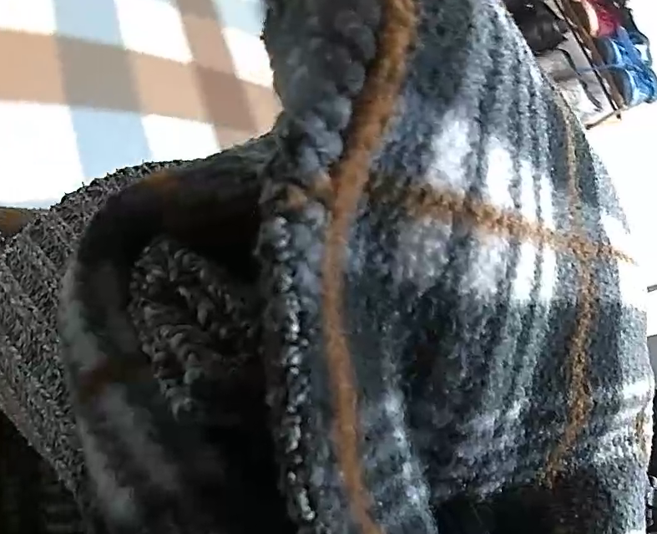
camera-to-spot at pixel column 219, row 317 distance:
7.5 cm
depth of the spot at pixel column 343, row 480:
6.8 cm
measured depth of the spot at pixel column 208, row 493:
6.6 cm
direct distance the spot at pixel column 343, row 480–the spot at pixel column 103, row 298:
4.9 cm
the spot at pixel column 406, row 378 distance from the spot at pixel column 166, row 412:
3.8 cm
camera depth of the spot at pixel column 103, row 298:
8.0 cm
